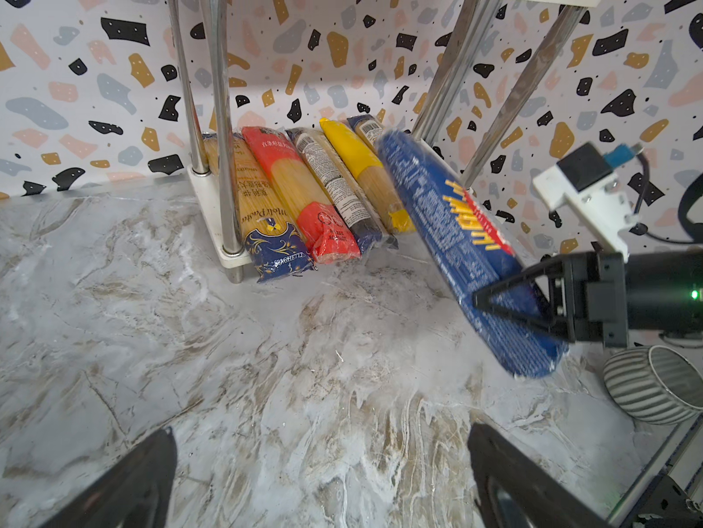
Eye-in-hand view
[request] In the actual world, the yellow pack located at [356, 159] is how far from pixel [499, 438]?
[reply] Best guess: 0.477 metres.
[request] Is it pixel [47, 427] or the yellow pack located at [356, 159] that's closer to the camera?
[reply] Going with pixel [47, 427].
[request] What is the true 3D distance from pixel [443, 498] to pixel [525, 433]?
[reply] The distance is about 0.155 metres.
[request] For this image, determine the depth of pixel [551, 232].
[reply] Estimated at 0.692 metres.
[request] What's the depth of pixel [555, 423] in this frame?
[reply] I'd estimate 0.442 metres.
[request] Pick the nearer of pixel [499, 438] and pixel [525, 433].
[reply] The nearer one is pixel [499, 438].
[request] distance from camera to pixel [56, 280]?
[reply] That's 0.357 metres.
